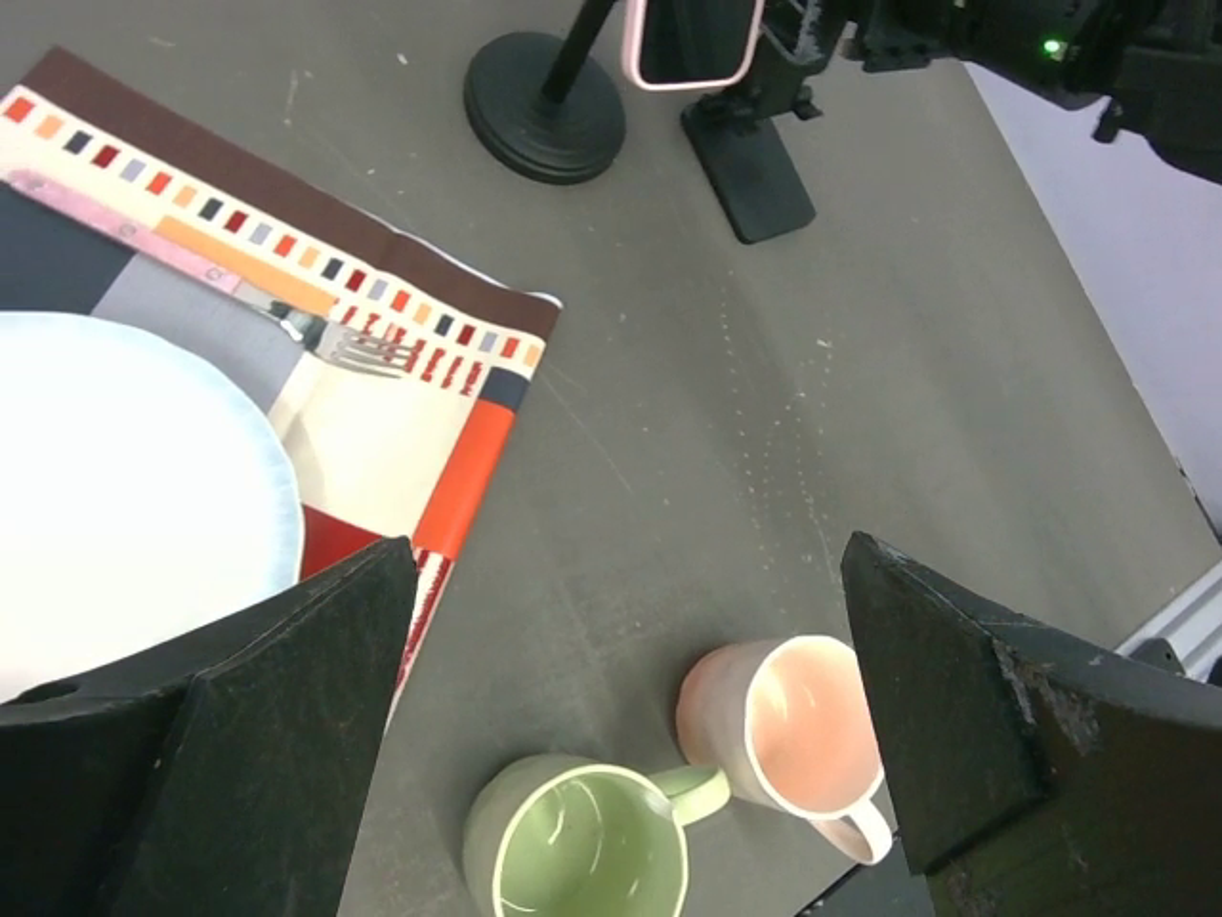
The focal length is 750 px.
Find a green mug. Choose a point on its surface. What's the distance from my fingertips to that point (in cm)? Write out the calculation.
Where the fingertips would meet: pixel (625, 556), depth ≈ 14.9 cm
Green mug: pixel (569, 835), depth ≈ 38.7 cm
Ahead = object depth - fingertip depth = 38.7 - 14.9 = 23.8 cm
Right of the fingertips ≈ -2.7 cm
Down from the fingertips ≈ 17.7 cm
Straight-line distance = √(ahead² + right² + down²) = √(23.8² + (-2.7)² + 17.7²) = 29.8 cm
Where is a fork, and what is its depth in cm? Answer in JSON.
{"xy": [350, 348], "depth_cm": 41.6}
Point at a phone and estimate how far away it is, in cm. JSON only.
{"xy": [680, 42], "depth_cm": 36.7}
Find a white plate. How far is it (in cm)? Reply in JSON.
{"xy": [149, 505], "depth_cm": 34.9}
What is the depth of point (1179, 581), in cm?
63.9
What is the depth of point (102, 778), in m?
0.06
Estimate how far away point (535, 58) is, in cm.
50.0
